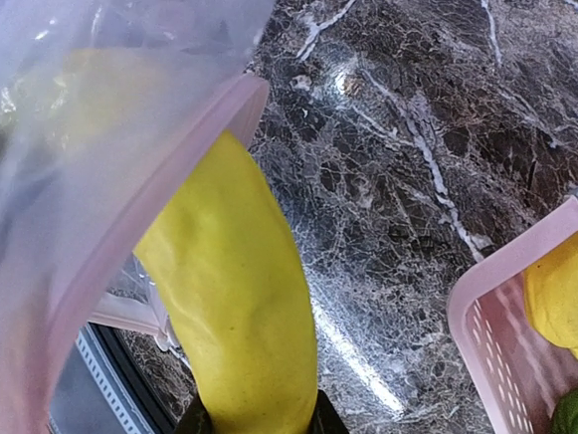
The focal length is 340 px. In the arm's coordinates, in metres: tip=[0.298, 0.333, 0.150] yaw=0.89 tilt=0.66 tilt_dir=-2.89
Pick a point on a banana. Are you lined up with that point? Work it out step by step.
Banana: at (240, 321)
Where the gripper would land if lowered straight down: (373, 300)
Offset right in the image ~ 0.012 m, after correcting for the viewing angle (in raw pixels, the point is left of the landing spot)
Offset up in the image ~ 0.037 m, after correcting for the viewing angle (in raw pixels, the point is below the landing spot)
Image right, in the arm's axes = (cos(yaw), sin(yaw)) = (cos(0.89), sin(0.89)) = (0.629, 0.777)
Image up, in the arm's axes = (-sin(yaw), cos(yaw)) = (-0.777, 0.629)
Move = offset right * image right + offset up * image up = 0.012 * (0.629, 0.777) + 0.037 * (-0.777, 0.629) = (-0.021, 0.033) m
Target = tip + move = (0.298, 0.333) + (-0.021, 0.033) = (0.277, 0.366) m
Distance to move = sqrt((-0.021)**2 + 0.033**2) = 0.039 m
Lined up (within 0.02 m)? 0.039 >= 0.02, so no
